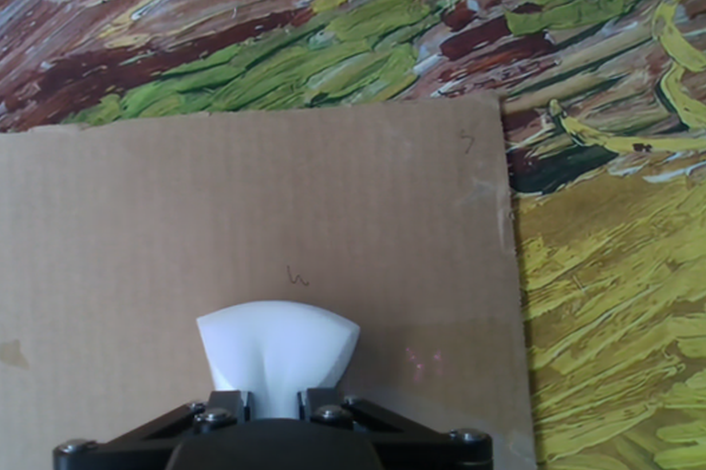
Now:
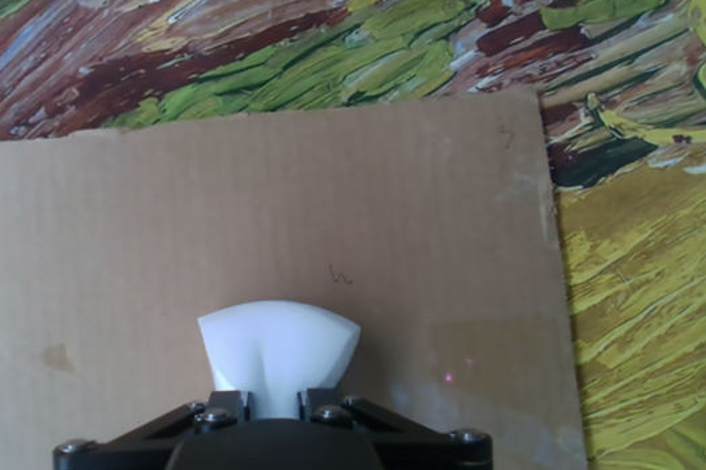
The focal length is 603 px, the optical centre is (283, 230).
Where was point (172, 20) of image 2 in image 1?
[135, 16]
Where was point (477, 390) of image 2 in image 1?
[431, 393]
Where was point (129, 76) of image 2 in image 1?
[90, 72]
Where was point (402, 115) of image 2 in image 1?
[364, 118]
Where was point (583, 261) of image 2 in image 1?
[540, 267]
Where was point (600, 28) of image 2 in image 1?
[565, 34]
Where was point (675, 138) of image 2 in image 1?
[636, 146]
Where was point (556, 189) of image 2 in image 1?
[515, 195]
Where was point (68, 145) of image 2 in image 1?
[28, 140]
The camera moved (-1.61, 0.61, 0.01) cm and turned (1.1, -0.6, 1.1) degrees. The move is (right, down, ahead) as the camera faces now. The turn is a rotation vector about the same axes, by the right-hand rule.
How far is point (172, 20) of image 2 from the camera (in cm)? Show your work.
In image 1: (135, 16)
Lens distortion: small
With the camera's turn undone = (135, 16) rotated by (-1.1, 0.6, -1.1) degrees = (139, 32)
Disparity in x = 139 - 172 = -33 px
Pixels from centre = 139 - 283 = -144 px
Depth = (focal length * move right - pixels from centre * move ahead) / disparity = (603 * (-1.61) - (-144) * 0.01) / (-33) = (-970.83 - (-1.44)) / (-33) = -969.39 / (-33) = 29.4 cm
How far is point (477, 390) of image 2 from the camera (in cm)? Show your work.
In image 1: (431, 393)
Lens distortion: small
With the camera's turn undone = (431, 393) rotated by (-1.1, 0.6, -1.1) degrees = (442, 403)
Disparity in x = 442 - 477 = -35 px
Pixels from centre = 442 - 283 = 159 px
Depth = (focal length * move right - pixels from centre * move ahead) / disparity = (603 * (-1.61) - 159 * 0.01) / (-35) = (-970.83 - 1.59) / (-35) = -972.42 / (-35) = 27.8 cm
